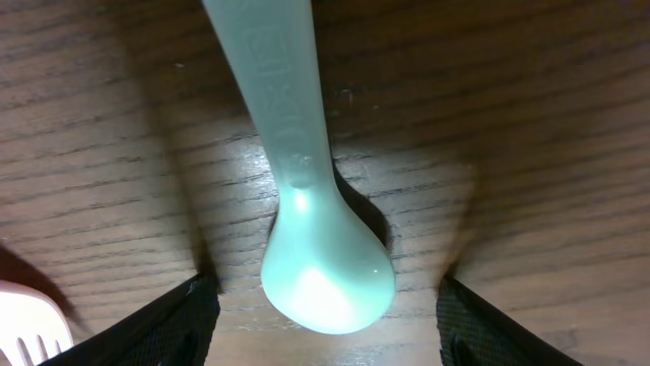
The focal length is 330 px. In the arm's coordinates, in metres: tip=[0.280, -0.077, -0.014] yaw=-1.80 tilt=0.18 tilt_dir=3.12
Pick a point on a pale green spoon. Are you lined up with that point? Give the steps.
Pale green spoon: at (328, 275)
Spot straight below the gripper: (321, 302)
Error right in the picture ~ 0.002 m
Error up in the picture ~ 0.020 m
Picture right, in the arm's axes = (cos(yaw), sin(yaw)) = (cos(-1.80), sin(-1.80)) = (-0.227, -0.974)
Picture up, in the arm's axes = (-sin(yaw), cos(yaw)) = (0.974, -0.227)
Move = error right * picture right + error up * picture up = 0.002 * (-0.227, -0.974) + 0.020 * (0.974, -0.227) = (0.019, -0.006) m
Goal = tip + move = (0.280, -0.077) + (0.019, -0.006) = (0.299, -0.083) m
Distance to move = sqrt(0.019**2 + (-0.006)**2) = 0.01992 m
Lined up (within 0.02 m)? 0.01992 < 0.02, so yes
